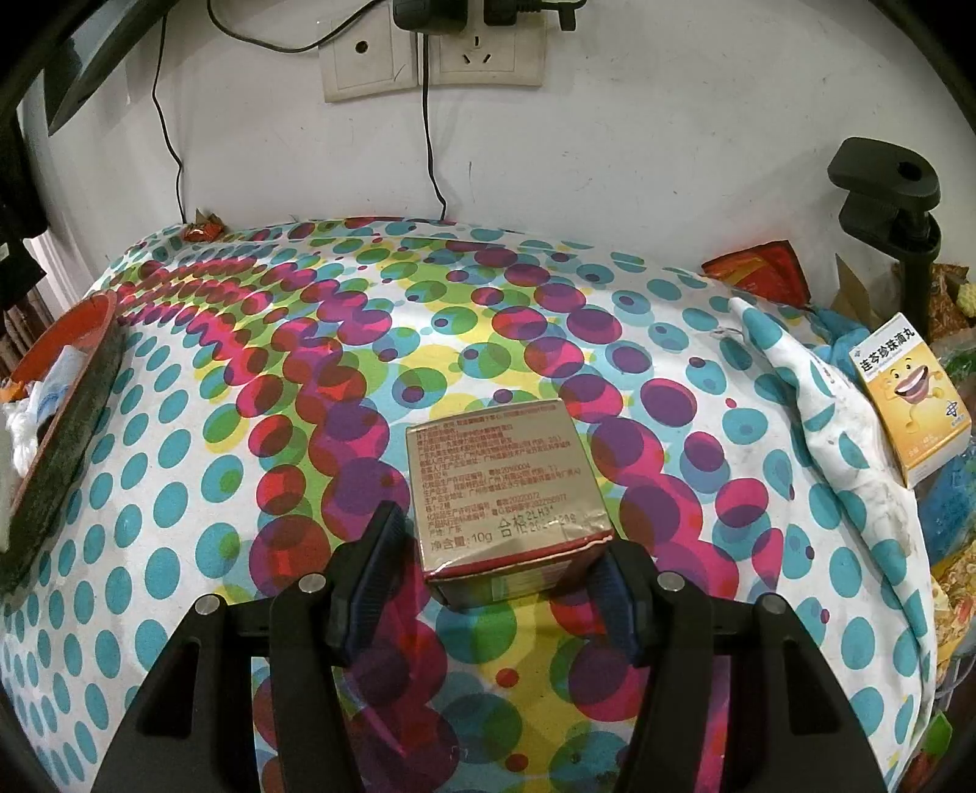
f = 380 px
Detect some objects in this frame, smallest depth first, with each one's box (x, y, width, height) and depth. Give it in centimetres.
red snack packet: [702, 240, 109, 69], 19.3 cm
red snack packet: [182, 210, 43, 33], 30.4 cm

